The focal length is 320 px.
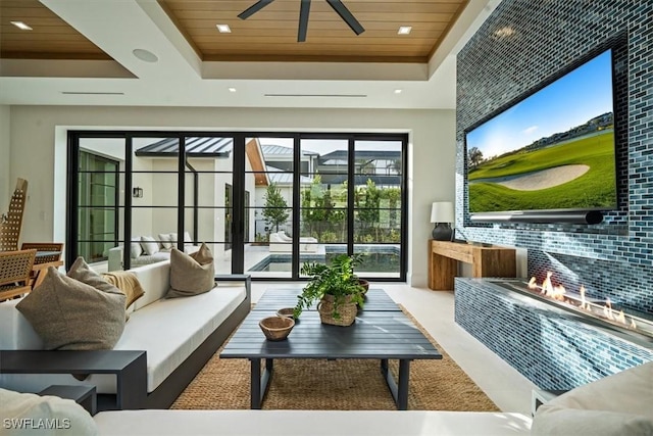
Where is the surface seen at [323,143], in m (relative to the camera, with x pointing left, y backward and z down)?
(0.04, -5.70, -1.31)

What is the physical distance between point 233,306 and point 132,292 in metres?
0.88

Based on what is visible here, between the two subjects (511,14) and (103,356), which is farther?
(511,14)

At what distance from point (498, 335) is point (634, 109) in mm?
1813

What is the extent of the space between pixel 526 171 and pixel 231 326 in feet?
9.35

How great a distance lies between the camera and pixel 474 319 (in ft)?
10.00

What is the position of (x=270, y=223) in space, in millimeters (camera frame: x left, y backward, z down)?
(978, -5715, 90)

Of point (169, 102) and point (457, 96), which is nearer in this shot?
point (457, 96)

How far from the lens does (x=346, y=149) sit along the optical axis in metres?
5.71

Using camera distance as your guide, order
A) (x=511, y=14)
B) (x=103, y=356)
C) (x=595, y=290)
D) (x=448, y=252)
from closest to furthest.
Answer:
(x=103, y=356), (x=595, y=290), (x=511, y=14), (x=448, y=252)

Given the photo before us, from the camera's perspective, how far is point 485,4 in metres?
2.91

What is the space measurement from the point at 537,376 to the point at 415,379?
0.80 metres

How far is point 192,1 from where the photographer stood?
3127 millimetres

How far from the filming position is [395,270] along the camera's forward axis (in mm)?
5738

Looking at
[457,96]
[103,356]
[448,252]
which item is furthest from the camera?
[448,252]

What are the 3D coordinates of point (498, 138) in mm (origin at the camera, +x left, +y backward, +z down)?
(-1562, -2951, -723)

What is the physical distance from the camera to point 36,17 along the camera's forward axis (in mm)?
3408

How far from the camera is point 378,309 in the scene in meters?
2.51

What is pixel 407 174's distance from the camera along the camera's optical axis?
564cm

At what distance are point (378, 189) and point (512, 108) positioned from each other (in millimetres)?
3049

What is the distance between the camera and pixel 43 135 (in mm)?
5367

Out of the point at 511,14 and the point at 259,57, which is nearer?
the point at 511,14

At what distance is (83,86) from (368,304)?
190 inches
